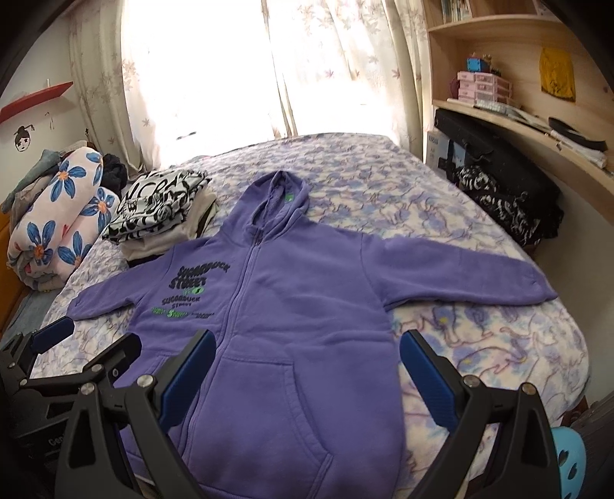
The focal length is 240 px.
The point at (255, 132) and the purple zip hoodie at (300, 314) are 135 cm apart.
The depth of the point at (431, 337) is 29 cm.
The scene depth at the purple zip hoodie at (300, 314) is 36 cm.
The distance of the point at (325, 451) from the point at (177, 405) is about 20 cm.
Seen from the camera, the point at (325, 451) lies at a depth of 19 cm.
The point at (317, 429) sits 21 cm from the camera.
Comparing how far the point at (380, 437) and the point at (177, 405) are from the camera, the nearer is the point at (177, 405).
